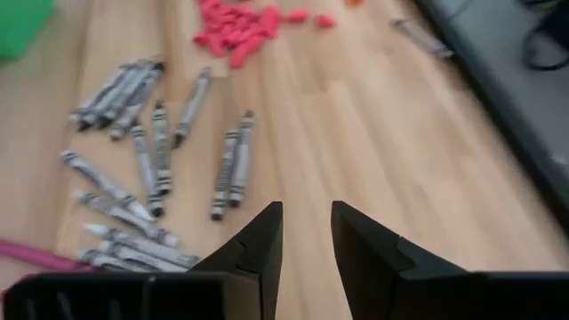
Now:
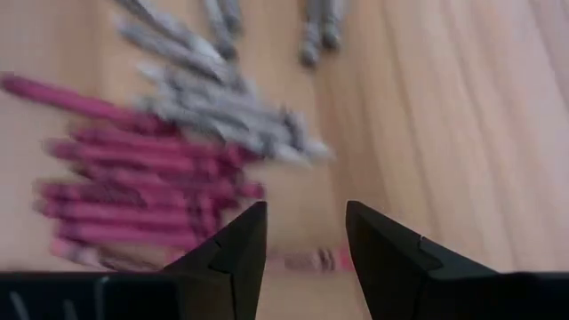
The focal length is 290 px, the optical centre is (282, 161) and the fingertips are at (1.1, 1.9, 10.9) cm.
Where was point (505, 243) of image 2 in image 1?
out of view
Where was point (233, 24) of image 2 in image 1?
[164, 192]
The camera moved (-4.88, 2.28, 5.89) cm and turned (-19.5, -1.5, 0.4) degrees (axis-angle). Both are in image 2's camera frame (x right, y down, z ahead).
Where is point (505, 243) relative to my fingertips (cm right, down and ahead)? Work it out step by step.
Same point in image 1: out of view, so can't triangulate
Estimated depth ≈ 14.9 cm
Right of the camera ≈ 11.6 cm
Down from the camera ≈ 4.3 cm
Offset = (right, down, depth) − fingertips = (11.6, 4.3, 14.9) − (1.1, 1.9, 10.9) = (10.5, 2.4, 4.0) cm
If I closed now, would that point be between the fingertips? no
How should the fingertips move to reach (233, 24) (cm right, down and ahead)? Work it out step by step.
Same point in image 1: (164, 192)
Lens distortion: small
Without the rotation = (164, 192) rotated by (19.5, 1.5, -0.4) degrees = (170, 93)
Parallax in y = 93 − 24 = 69 px
Pixels from centre = 93 − 161 = -68 px
Depth = (focal length × move down − pixels from centre × move ahead) / parallax = (290 × 2.28 − (-68) × 5.89) / 69 = (661.2 − (-400.52)) / 69 = 1061.72 / 69 = 15.4 cm
Right of the camera = (x − centre x) × depth / focal length = (233 − 282) × 15.4 / 290 = -2.6 cm
Down from the camera = (y − centre y) × depth / focal length = (24 − 161) × 15.4 / 290 = -7.3 cm
Offset = (right, down, depth) − fingertips = (-2.6, -7.3, 15.4) − (1.1, 1.9, 10.9) = (-3.7, -9.2, 4.5) cm
If I closed now, would that point be between the fingertips? no
